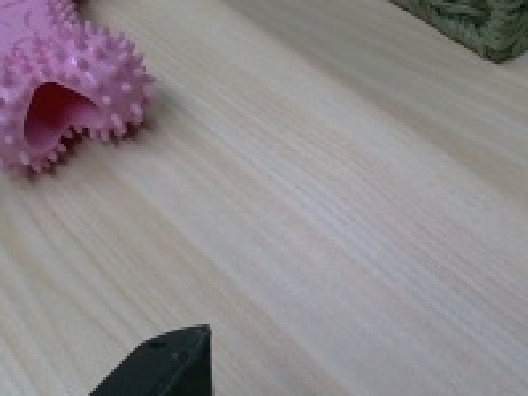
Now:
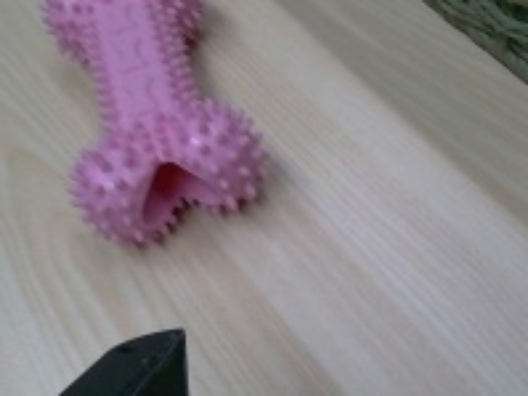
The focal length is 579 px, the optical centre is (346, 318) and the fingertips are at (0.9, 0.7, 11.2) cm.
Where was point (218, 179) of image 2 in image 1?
[100, 94]
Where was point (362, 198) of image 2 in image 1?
[250, 116]
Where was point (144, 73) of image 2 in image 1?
[22, 7]
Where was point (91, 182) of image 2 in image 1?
out of view
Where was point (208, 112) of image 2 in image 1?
[85, 33]
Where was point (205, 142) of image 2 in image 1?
[83, 57]
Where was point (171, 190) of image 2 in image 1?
[57, 119]
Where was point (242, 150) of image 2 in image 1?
[122, 65]
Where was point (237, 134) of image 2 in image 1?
[116, 51]
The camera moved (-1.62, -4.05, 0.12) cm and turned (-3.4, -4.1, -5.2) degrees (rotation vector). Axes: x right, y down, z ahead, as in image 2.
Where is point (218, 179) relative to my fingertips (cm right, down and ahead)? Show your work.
Same point in image 1: (100, 94)
Lens distortion: small
Corrected for the turn = (100, 94) rotated by (3.4, 4.1, 5.2) degrees = (164, 40)
Shift in y = 40 - 179 = -139 px
Pixels from centre = 40 - 318 = -278 px
Depth = (focal length × move down - pixels from centre × move ahead) / shift = (579 × (-4.05) - (-278) × 0.12) / (-139) = (-2344.95 - (-33.36)) / (-139) = -2311.59 / (-139) = 16.6 cm
Right of the camera = (x - centre x) × depth / focal length = (218 - 346) × 16.6 / 579 = -3.7 cm
Down from the camera = (y - centre y) × depth / focal length = (179 - 318) × 16.6 / 579 = -4.0 cm
From the fingertips = (right, down, depth) - fingertips = (-3.7, -4.0, 16.6) - (0.9, 0.7, 11.2) = (-4.6, -4.7, 5.4) cm
Would the fingertips close on that exact spot? no
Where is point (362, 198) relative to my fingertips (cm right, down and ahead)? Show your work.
Same point in image 1: (250, 116)
Lens distortion: small
Corrected for the turn = (250, 116) rotated by (3.4, 4.1, 5.2) degrees = (311, 72)
Shift in y = 72 - 198 = -126 px
Pixels from centre = 72 - 318 = -246 px
Depth = (focal length × move down - pixels from centre × move ahead) / shift = (579 × (-4.05) - (-246) × 0.12) / (-126) = (-2344.95 - (-29.52)) / (-126) = -2315.43 / (-126) = 18.4 cm
Right of the camera = (x - centre x) × depth / focal length = (362 - 346) × 18.4 / 579 = 0.5 cm
Down from the camera = (y - centre y) × depth / focal length = (198 - 318) × 18.4 / 579 = -3.8 cm
From the fingertips = (right, down, depth) - fingertips = (0.5, -3.8, 18.4) - (0.9, 0.7, 11.2) = (-0.4, -4.5, 7.2) cm
Would the fingertips close on that exact spot? no
